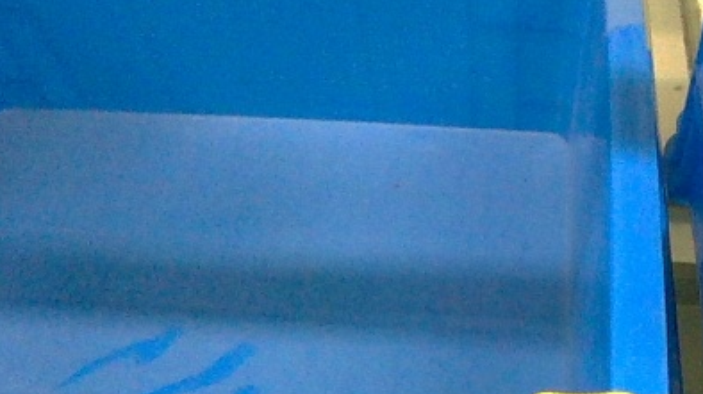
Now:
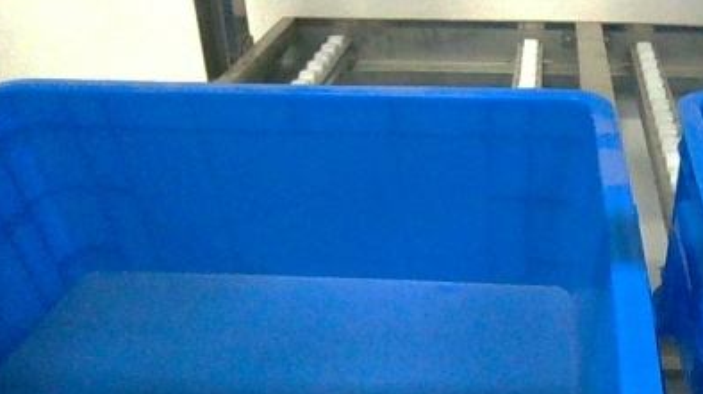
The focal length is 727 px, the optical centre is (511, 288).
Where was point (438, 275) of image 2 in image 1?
[410, 119]
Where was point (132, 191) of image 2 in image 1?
[28, 11]
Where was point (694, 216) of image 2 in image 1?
out of view
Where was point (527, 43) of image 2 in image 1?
out of view
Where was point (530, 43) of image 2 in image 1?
out of view
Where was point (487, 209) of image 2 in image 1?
[467, 40]
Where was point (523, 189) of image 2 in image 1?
[511, 15]
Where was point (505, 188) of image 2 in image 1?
[489, 13]
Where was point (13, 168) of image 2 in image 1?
out of view
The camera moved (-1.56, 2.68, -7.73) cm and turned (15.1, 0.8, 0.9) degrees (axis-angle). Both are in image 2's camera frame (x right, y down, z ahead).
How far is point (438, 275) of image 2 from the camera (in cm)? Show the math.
In image 1: (410, 119)
Lens distortion: small
Without the rotation = (410, 119) rotated by (-15.1, -0.8, -0.9) degrees = (401, 315)
Disparity in y = 315 - 275 = 40 px
Pixels from centre = 315 - 288 = 27 px
Depth = (focal length · move down - pixels from centre · move ahead) / disparity = (727 · 2.68 - 27 · (-7.73)) / 40 = (1948.36 - (-208.71)) / 40 = 2157.07 / 40 = 53.9 cm
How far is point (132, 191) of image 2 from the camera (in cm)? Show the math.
In image 1: (28, 11)
Lens distortion: small
Without the rotation = (28, 11) rotated by (-15.1, -0.8, -0.9) degrees = (40, 220)
Disparity in x = 40 - 132 = -92 px
Pixels from centre = 40 - 511 = -471 px
Depth = (focal length · move right - pixels from centre · move ahead) / disparity = (727 · (-1.56) - (-471) · (-7.73)) / (-92) = (-1134.12 - 3640.83) / (-92) = -4774.95 / (-92) = 51.9 cm
